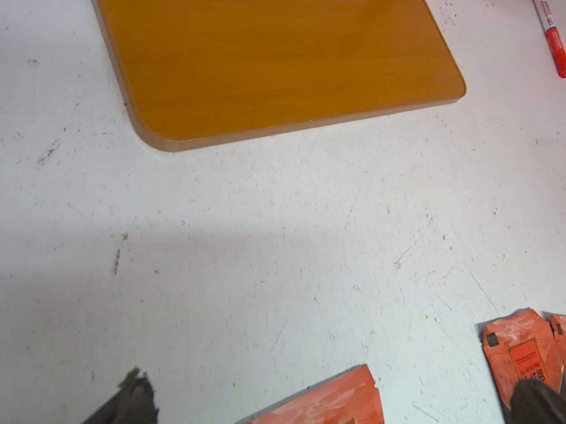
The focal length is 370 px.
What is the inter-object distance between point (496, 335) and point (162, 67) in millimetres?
275

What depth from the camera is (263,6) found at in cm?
25.0

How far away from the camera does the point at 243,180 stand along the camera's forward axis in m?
0.215

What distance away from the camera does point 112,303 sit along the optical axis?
17.2 cm

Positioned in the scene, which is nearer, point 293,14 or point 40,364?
point 40,364

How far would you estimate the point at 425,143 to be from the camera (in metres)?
0.297

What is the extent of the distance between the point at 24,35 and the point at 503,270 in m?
0.343

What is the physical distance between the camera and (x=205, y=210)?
201 millimetres

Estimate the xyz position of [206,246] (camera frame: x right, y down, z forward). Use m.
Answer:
(-0.037, 0.016, 0.196)

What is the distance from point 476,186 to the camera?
309 mm

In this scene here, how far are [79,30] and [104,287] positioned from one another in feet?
0.409

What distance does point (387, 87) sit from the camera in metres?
0.282

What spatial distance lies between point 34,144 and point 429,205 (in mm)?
242

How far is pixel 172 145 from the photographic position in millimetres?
199

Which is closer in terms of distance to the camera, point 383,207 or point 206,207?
point 206,207

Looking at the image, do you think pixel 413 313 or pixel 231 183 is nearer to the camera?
pixel 231 183

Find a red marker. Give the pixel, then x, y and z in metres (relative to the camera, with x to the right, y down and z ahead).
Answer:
[554,35], at (0.397, -0.242, 0.484)

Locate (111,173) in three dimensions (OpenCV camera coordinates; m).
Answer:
(-0.079, -0.018, 0.188)
